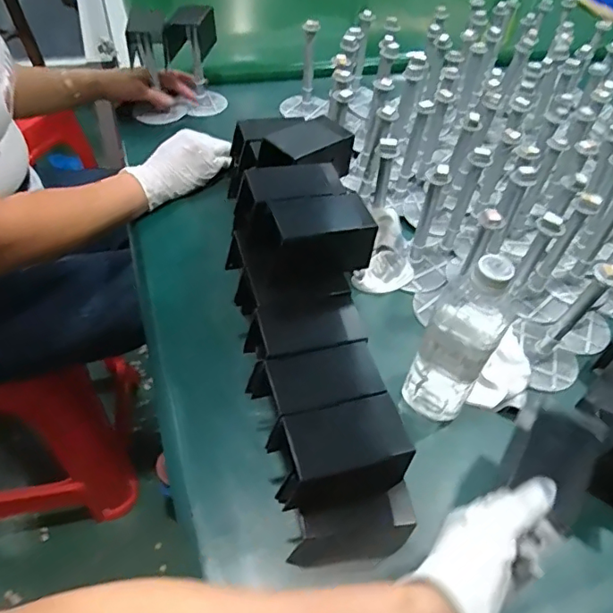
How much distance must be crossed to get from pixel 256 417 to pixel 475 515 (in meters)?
0.236

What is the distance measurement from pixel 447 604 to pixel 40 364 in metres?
0.680

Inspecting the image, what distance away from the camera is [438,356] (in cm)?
48.7

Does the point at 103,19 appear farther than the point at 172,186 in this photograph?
Yes

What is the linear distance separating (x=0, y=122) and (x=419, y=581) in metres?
0.683

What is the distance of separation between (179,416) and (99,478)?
0.640 metres

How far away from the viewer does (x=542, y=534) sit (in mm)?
397

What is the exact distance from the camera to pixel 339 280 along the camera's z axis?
20.53 inches

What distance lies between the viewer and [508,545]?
37.1cm

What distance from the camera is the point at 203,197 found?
0.777m

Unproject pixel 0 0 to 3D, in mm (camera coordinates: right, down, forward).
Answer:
(-1001, -1001, 1733)

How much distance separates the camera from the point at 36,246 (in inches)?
23.88

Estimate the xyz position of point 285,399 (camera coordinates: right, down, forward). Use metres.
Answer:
(-0.017, 0.076, 0.432)

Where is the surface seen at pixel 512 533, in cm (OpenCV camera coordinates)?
(14.7, 16.2, 37.8)

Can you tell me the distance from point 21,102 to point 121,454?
26.75 inches

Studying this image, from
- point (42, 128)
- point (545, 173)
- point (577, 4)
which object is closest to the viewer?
point (545, 173)

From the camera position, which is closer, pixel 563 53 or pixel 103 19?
pixel 563 53

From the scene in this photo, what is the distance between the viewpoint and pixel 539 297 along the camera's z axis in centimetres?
68.6

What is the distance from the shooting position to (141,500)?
1.218m

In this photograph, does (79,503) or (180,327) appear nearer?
(180,327)

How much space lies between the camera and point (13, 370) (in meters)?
0.783

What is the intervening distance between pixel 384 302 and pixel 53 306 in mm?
451

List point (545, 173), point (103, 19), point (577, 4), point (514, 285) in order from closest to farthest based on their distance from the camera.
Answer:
point (514, 285)
point (545, 173)
point (577, 4)
point (103, 19)
